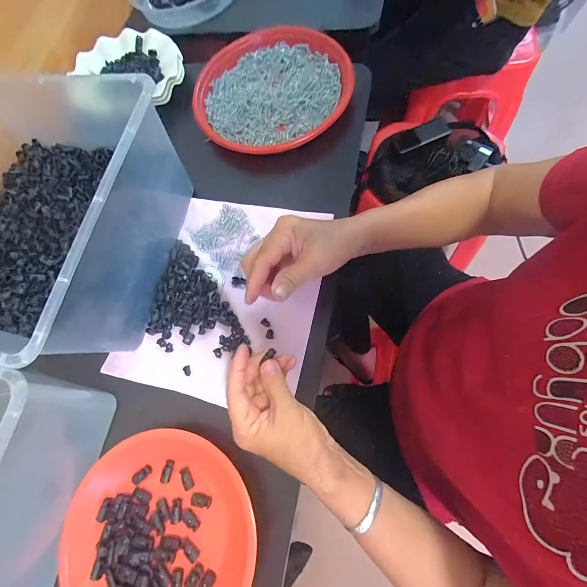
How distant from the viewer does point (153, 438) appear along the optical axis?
30.6 centimetres

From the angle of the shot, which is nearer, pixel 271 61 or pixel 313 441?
pixel 313 441

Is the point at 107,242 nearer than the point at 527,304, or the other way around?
the point at 527,304

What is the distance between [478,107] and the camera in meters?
0.881

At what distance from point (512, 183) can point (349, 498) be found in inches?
14.35

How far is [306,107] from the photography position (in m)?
0.428

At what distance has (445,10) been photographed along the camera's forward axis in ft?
1.980

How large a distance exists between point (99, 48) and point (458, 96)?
896 mm

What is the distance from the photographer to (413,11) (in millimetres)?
614

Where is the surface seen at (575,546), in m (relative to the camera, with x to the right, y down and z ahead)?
(0.168, 0.151, 0.173)

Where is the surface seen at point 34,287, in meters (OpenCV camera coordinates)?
(-0.314, -0.008, 0.351)

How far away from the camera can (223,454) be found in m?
0.293

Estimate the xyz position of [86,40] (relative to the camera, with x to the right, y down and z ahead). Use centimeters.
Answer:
(-42.8, -52.4, 59.8)

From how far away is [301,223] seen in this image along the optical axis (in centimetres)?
27.9

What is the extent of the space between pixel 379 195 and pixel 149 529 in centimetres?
75.3

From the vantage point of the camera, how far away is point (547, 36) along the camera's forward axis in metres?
0.982

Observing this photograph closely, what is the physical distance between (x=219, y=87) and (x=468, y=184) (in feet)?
1.323

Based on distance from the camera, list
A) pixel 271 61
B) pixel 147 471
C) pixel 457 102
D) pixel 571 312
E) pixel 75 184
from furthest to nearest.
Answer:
1. pixel 457 102
2. pixel 271 61
3. pixel 75 184
4. pixel 147 471
5. pixel 571 312

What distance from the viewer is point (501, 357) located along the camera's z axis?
0.275 meters

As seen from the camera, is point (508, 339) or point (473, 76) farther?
point (473, 76)

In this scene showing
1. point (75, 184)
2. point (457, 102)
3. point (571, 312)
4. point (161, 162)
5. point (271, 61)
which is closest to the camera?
point (571, 312)

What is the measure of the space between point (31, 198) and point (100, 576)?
0.455 metres

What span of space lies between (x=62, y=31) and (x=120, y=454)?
784 mm
